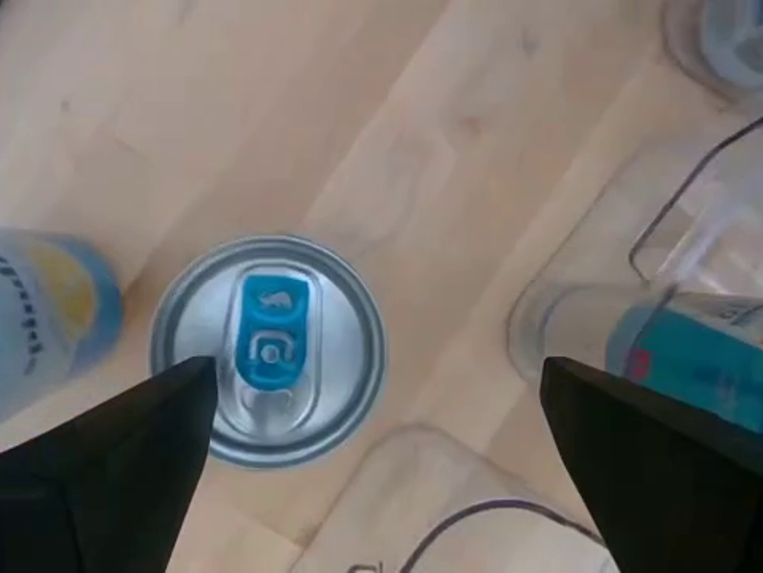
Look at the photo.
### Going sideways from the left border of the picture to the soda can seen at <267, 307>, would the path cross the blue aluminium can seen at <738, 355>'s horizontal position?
No

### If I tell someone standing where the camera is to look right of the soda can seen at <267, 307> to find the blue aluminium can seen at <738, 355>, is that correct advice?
Yes

